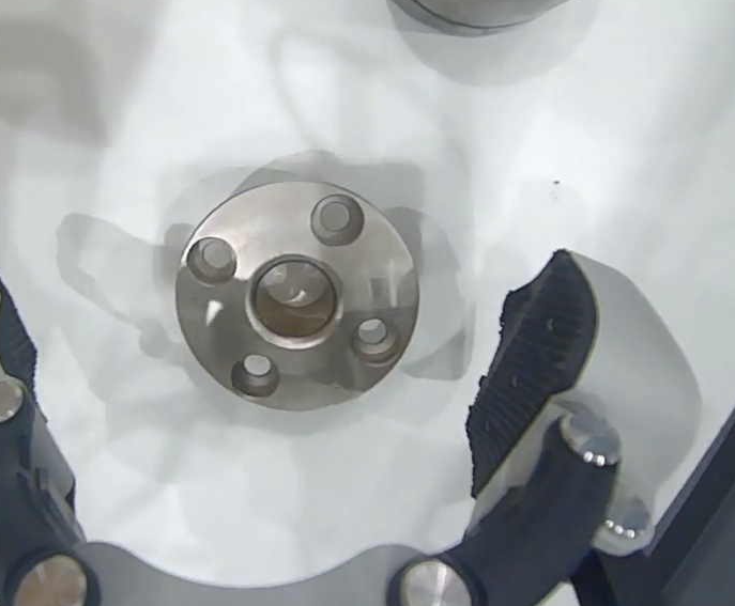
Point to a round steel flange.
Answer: x=297, y=298
